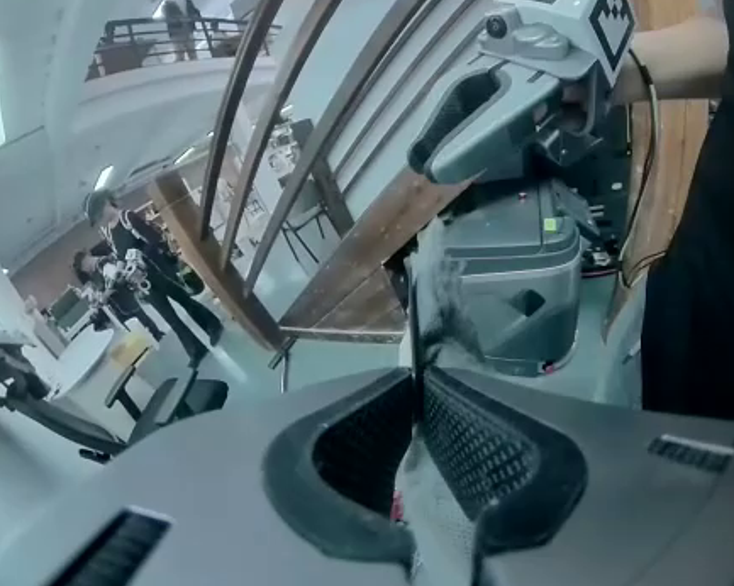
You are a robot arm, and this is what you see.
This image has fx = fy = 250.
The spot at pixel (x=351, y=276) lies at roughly 1.24 meters from the camera.
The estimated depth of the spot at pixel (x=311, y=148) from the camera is 0.74 meters.
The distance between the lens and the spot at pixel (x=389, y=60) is 1.46 meters.
